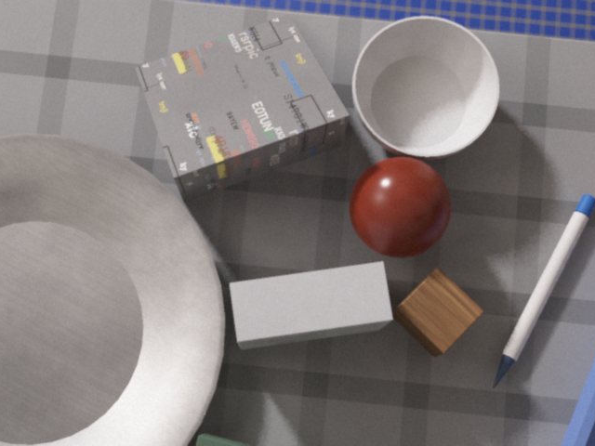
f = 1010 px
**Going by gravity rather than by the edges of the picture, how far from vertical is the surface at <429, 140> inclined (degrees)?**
89

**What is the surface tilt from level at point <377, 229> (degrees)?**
50

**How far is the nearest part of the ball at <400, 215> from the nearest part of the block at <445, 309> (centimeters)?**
1.1

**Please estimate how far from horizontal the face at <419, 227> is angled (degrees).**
37

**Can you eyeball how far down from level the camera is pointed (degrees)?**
79

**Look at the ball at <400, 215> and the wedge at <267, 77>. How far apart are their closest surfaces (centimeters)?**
2.5

